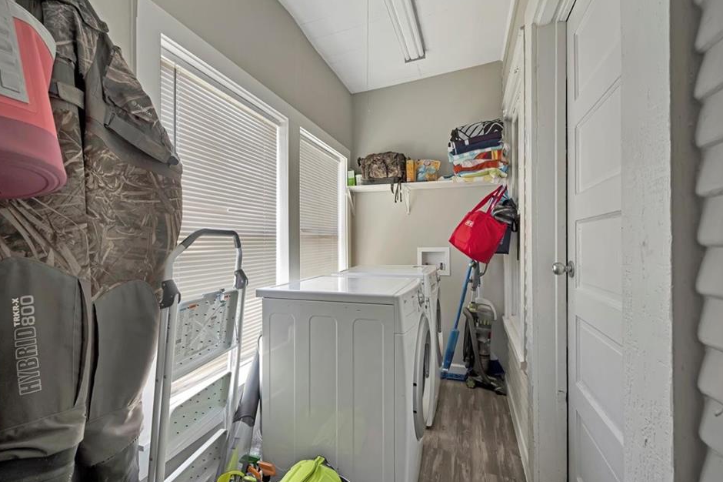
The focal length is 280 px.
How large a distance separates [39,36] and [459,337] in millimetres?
3130

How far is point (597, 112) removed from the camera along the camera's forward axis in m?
1.02

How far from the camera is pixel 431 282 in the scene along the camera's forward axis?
2.11m

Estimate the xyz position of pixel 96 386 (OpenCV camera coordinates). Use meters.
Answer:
(-0.73, 0.40, 0.78)

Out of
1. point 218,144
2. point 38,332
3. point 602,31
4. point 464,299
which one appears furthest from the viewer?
point 464,299

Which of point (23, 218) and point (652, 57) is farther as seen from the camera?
point (23, 218)

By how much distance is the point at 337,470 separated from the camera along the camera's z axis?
128cm

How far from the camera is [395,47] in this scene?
2479mm

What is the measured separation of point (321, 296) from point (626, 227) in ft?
3.55

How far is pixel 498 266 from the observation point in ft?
9.17

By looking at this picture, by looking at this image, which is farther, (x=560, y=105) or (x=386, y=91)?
(x=386, y=91)

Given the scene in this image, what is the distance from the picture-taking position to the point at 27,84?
52 cm

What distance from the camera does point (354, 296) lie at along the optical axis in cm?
127

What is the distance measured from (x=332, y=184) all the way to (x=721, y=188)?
276 centimetres

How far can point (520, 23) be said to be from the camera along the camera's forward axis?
5.85 ft

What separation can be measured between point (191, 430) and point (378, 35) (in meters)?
2.77

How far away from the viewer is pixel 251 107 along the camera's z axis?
1786 millimetres

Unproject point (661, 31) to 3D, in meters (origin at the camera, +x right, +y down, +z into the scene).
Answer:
(0.45, -0.31, 0.42)

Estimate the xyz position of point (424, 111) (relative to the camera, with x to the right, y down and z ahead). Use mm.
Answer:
(662, -1373, 3024)

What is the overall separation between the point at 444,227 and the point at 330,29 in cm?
200

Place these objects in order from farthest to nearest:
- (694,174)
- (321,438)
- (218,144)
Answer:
(218,144), (321,438), (694,174)

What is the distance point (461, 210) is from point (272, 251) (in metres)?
1.88

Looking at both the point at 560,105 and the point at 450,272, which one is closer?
the point at 560,105
